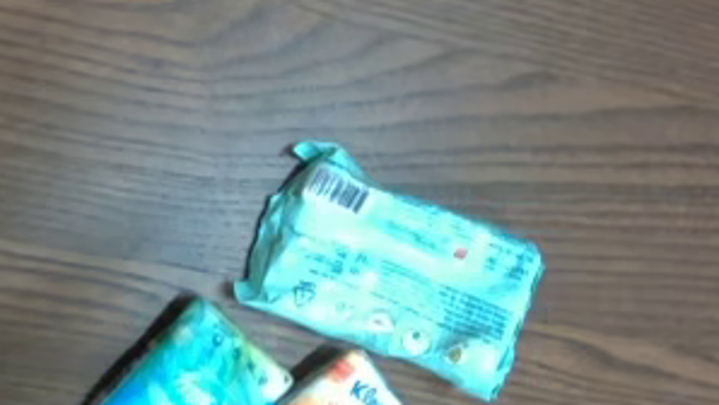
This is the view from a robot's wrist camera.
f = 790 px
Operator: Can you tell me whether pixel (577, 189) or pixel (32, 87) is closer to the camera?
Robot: Pixel (32, 87), it seems.
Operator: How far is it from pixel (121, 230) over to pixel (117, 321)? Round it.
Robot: About 4 centimetres, straight-line.
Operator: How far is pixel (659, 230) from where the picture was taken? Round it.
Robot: Around 42 centimetres.
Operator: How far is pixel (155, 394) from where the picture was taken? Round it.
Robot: That's 30 centimetres.
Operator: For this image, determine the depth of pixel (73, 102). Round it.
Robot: Pixel (73, 102) sits about 32 centimetres away.
